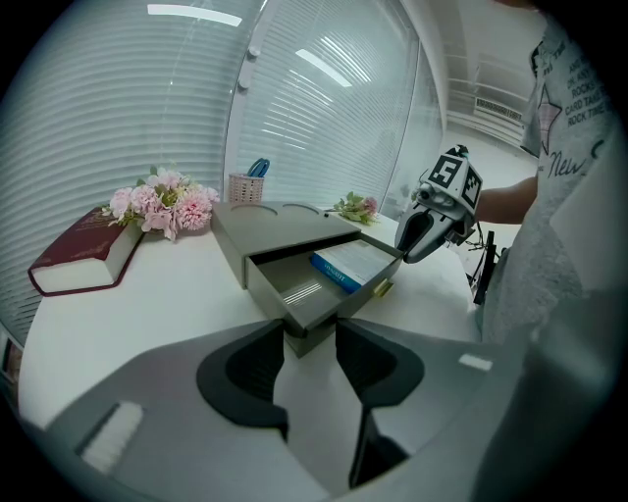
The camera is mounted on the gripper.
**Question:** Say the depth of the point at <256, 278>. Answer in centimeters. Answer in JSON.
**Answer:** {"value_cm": 12.3}

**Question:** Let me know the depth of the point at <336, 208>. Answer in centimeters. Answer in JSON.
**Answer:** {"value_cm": 57.4}

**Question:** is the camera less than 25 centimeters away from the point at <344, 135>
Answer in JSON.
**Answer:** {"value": false}

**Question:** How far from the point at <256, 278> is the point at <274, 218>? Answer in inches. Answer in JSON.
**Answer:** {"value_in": 5.7}

